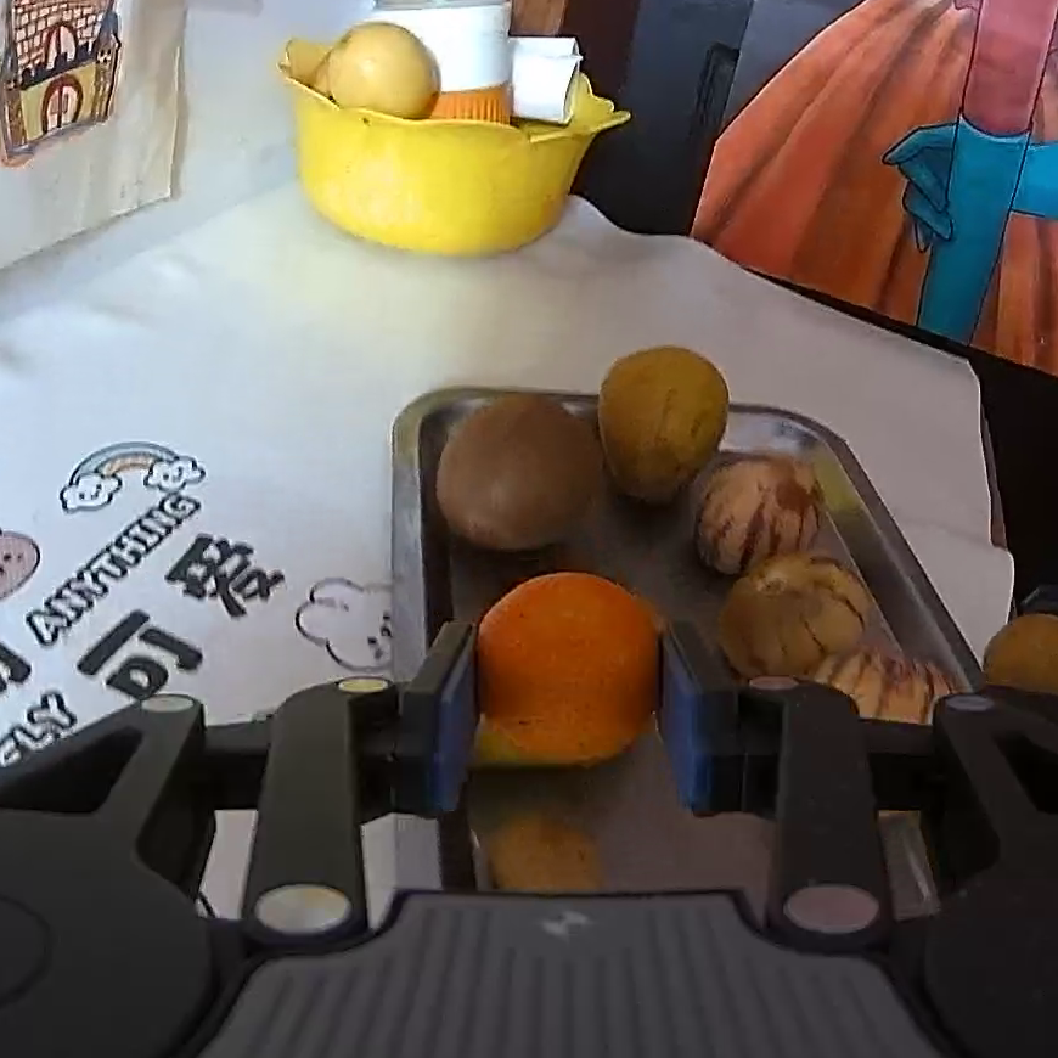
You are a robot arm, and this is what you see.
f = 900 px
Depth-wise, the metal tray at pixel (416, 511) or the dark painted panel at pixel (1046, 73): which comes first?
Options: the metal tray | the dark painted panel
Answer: the metal tray
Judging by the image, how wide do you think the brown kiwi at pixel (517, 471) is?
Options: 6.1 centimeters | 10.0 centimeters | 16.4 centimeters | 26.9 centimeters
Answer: 6.1 centimeters
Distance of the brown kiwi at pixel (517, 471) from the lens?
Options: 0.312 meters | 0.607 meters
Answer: 0.312 meters
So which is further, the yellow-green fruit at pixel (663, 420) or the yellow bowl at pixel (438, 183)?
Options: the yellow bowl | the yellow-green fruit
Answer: the yellow bowl
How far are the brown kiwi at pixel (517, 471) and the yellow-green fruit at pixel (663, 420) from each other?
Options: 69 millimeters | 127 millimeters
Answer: 69 millimeters
